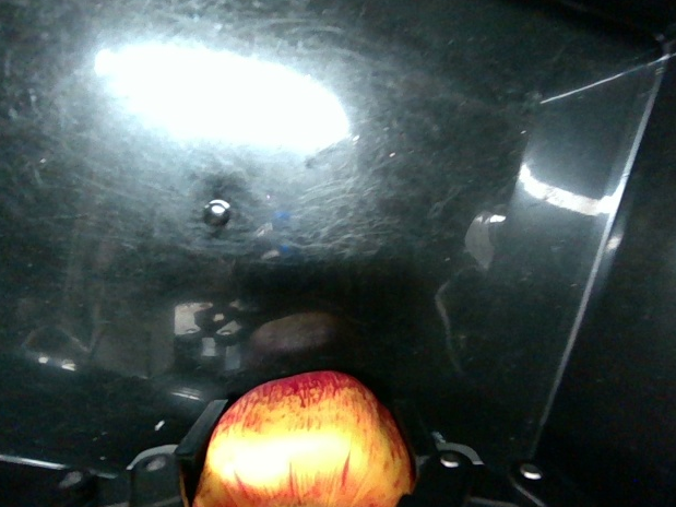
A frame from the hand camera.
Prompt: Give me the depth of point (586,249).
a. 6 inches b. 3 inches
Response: a

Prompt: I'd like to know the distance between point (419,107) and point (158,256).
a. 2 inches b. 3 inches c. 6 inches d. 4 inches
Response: d

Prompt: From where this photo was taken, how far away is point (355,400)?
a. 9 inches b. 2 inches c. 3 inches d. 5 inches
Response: d

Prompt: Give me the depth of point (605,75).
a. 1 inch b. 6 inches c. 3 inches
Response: b

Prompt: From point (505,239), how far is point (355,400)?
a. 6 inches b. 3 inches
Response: b

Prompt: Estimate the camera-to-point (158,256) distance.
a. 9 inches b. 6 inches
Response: b

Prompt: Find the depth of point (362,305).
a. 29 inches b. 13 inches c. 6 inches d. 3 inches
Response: c

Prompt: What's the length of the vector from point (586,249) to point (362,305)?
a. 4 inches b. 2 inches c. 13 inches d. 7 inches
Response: a

